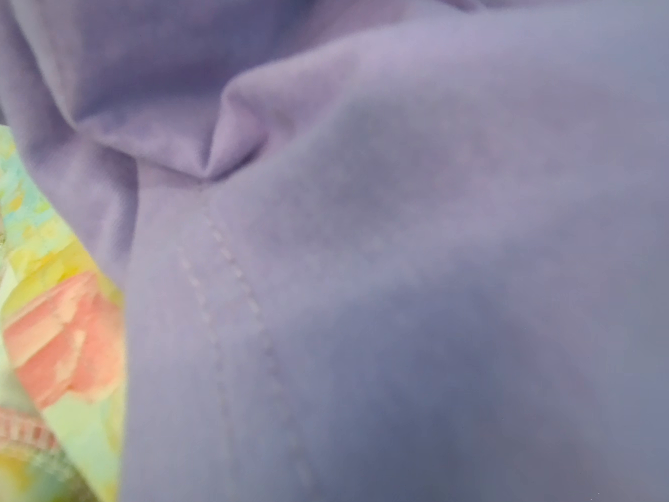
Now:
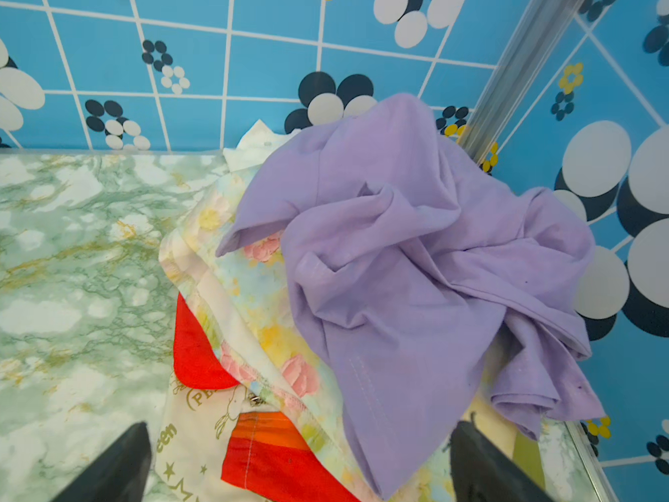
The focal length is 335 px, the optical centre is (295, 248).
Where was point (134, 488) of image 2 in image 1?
on the gripper
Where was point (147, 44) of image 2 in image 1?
out of view
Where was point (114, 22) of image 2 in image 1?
out of view
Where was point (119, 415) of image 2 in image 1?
out of view
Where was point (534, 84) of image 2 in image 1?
out of view
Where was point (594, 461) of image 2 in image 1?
out of view
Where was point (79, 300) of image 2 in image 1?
out of view
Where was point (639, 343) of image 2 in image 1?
out of view
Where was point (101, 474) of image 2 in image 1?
on the gripper
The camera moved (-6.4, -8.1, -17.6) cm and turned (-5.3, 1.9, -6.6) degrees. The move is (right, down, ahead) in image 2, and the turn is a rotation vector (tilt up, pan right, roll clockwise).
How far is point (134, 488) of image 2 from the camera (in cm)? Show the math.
In image 1: it moves with the camera, so can't triangulate
Depth ~ 8.2 cm
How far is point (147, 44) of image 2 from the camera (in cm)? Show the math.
In image 1: out of view, so can't triangulate
Depth ~ 43.1 cm
